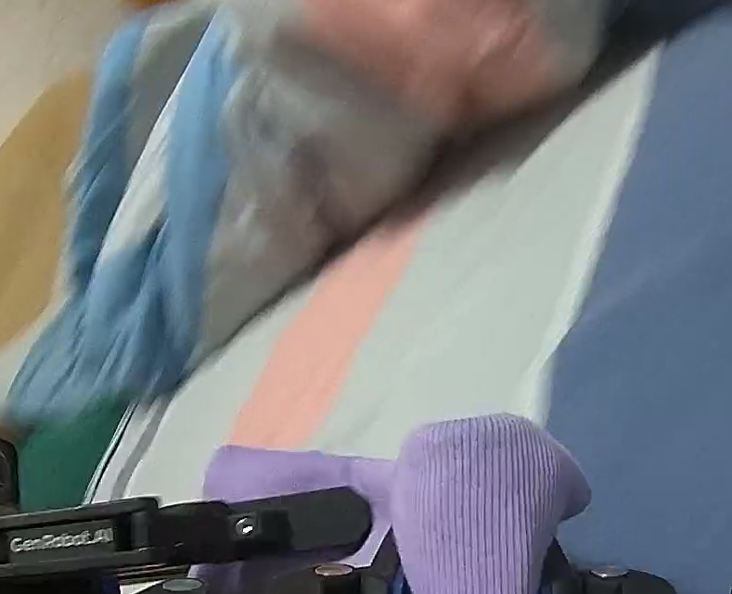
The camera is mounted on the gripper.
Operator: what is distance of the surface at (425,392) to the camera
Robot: roughly 14.2 in
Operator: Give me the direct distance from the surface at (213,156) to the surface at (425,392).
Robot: roughly 13.2 in
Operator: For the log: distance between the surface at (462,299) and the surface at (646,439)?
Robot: roughly 7.3 in
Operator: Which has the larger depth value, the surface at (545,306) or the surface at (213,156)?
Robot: the surface at (213,156)
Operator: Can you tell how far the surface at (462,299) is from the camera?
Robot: roughly 15.6 in
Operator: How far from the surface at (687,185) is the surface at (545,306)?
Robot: roughly 3.6 in
